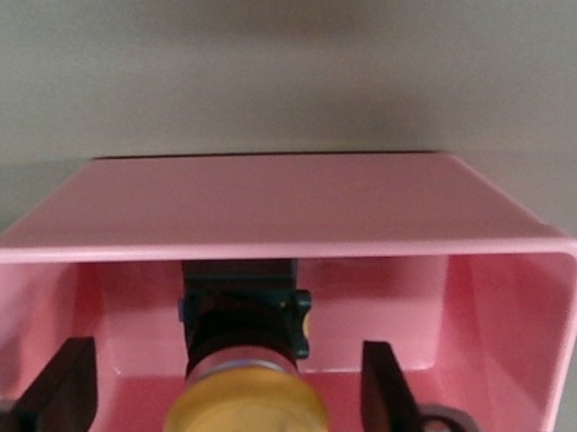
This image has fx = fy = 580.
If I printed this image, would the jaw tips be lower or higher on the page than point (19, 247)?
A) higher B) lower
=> B
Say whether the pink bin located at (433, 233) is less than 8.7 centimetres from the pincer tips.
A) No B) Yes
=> B
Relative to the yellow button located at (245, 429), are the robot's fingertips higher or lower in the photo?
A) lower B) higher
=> B
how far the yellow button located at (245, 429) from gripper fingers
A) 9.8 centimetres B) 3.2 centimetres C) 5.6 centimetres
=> B
